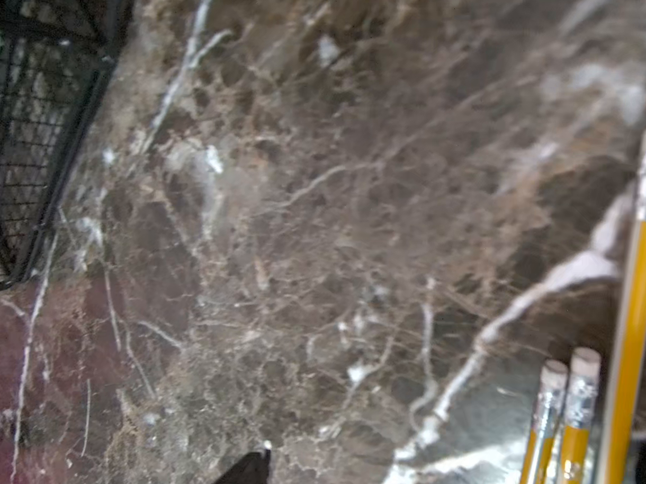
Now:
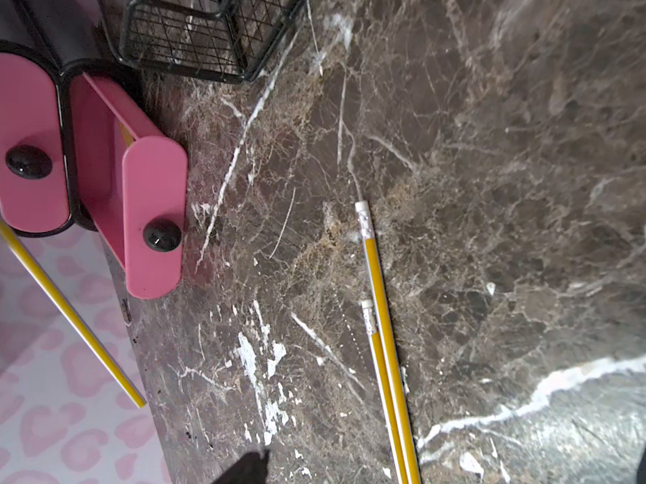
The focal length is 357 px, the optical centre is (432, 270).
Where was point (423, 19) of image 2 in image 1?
[152, 219]
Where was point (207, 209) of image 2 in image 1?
[10, 415]
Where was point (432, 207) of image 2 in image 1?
[204, 379]
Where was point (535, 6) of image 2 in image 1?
[225, 207]
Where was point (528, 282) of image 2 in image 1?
[291, 434]
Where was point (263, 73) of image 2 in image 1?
[35, 272]
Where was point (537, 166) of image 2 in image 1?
[265, 332]
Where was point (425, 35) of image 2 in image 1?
[157, 232]
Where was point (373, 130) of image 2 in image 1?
[139, 316]
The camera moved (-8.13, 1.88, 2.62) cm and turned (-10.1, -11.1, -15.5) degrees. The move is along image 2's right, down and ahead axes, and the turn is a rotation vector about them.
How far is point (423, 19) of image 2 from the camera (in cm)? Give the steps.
Match in image 1: (152, 219)
Lens distortion: small, but non-square pixels can throw off triangulation
Depth by eye ≈ 15.7 cm
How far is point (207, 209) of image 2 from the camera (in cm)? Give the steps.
Match in image 1: (10, 415)
Lens distortion: small, but non-square pixels can throw off triangulation
Depth by eye ≈ 33.4 cm
